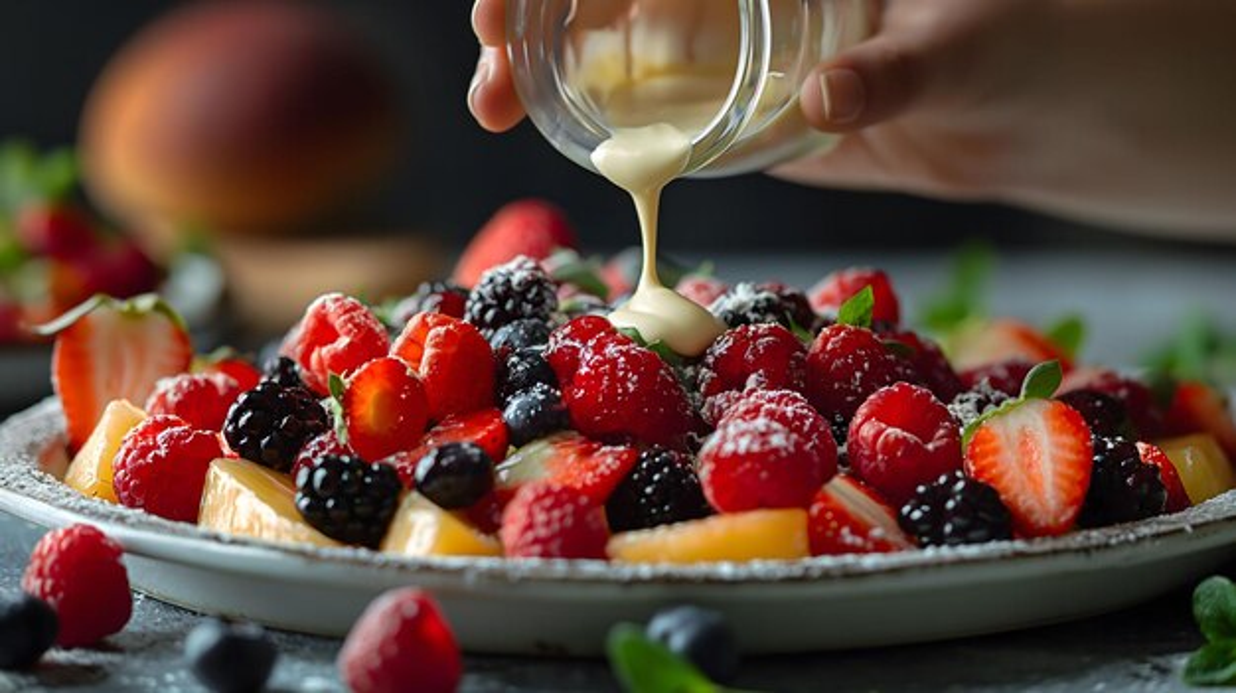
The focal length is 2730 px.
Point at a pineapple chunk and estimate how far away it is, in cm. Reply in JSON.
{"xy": [719, 539], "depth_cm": 46.4}
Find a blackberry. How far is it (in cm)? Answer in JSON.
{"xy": [956, 512], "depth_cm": 47.4}
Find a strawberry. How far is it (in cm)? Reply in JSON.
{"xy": [113, 356], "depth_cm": 58.4}
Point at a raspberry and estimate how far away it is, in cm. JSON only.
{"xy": [628, 395], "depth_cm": 50.3}
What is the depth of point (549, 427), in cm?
50.2
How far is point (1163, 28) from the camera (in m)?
0.702
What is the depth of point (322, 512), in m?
0.477
